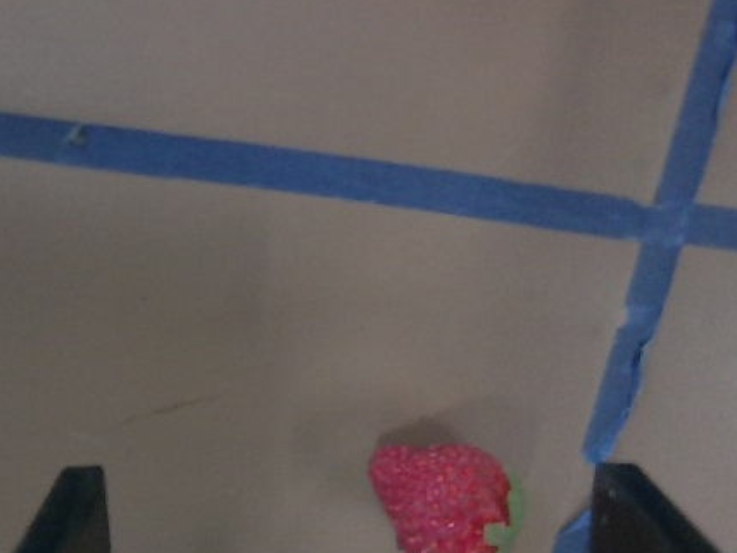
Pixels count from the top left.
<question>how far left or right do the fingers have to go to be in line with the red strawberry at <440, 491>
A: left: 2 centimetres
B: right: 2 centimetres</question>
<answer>B</answer>
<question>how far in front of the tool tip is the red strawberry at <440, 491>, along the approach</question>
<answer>2 centimetres</answer>
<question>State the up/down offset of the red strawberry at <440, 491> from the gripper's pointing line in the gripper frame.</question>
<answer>down: 1 centimetre</answer>
